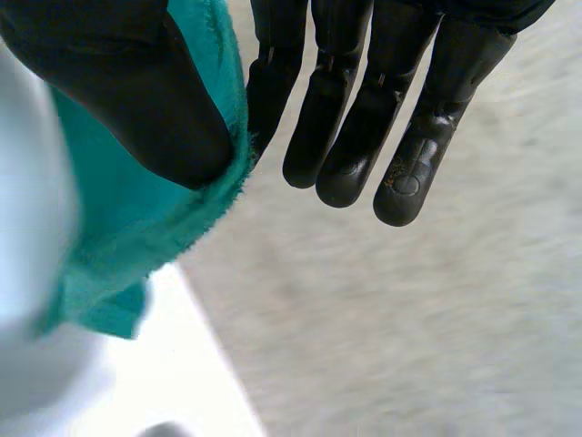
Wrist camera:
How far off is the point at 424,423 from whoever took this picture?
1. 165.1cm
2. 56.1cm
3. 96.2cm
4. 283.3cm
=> 2.
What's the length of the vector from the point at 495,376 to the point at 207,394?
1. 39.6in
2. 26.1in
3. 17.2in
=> 3.
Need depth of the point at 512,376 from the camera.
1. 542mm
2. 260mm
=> 1.
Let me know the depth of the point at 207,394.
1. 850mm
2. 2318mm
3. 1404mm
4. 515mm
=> 4.
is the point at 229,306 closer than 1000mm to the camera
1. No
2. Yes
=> 2.
